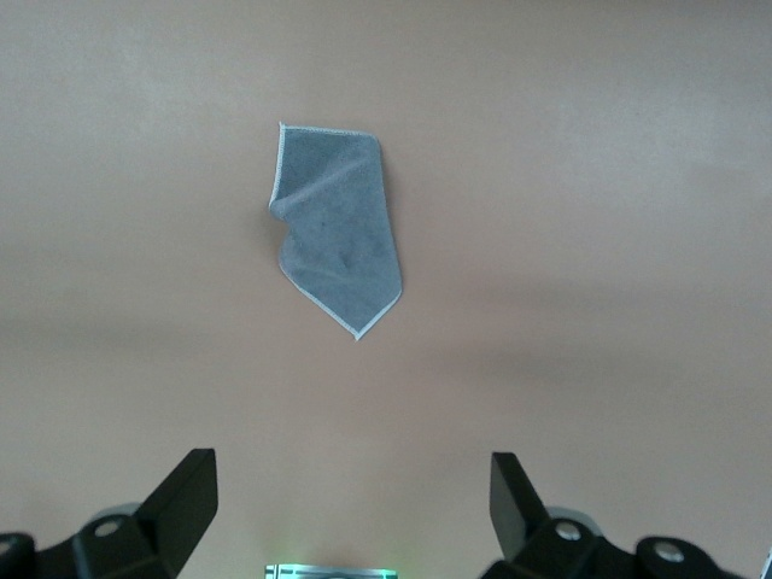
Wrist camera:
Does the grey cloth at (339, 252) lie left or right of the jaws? left
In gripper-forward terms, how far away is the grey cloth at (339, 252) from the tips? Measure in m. 0.391
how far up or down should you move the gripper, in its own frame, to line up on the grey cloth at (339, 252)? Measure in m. 0.060 up
